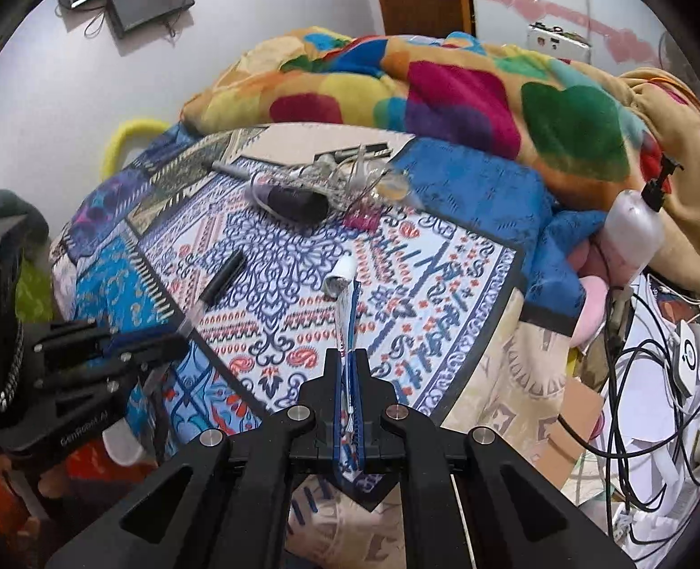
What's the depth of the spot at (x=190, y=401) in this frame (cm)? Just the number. 14.3
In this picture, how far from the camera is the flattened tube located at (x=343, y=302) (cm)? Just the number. 16.1
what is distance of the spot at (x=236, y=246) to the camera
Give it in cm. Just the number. 21.2
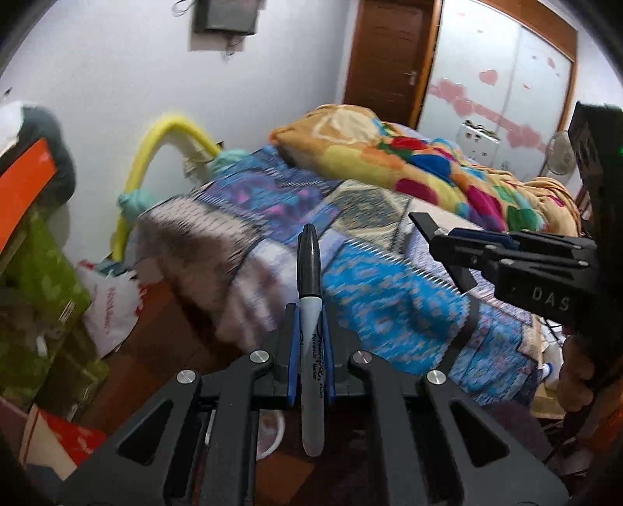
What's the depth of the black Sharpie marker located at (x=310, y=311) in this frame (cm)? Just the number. 11.7
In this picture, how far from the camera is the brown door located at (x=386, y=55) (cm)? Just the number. 195.8
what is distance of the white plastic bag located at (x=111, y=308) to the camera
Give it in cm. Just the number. 57.3
